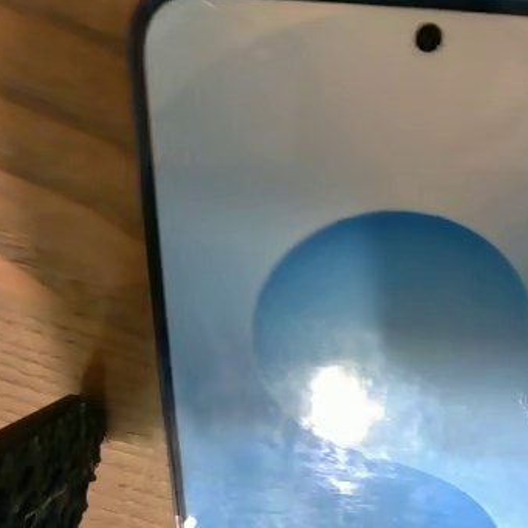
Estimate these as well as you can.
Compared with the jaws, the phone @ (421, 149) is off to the right.
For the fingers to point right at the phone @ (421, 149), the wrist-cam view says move up.
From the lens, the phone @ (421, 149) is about 2.6 inches away.
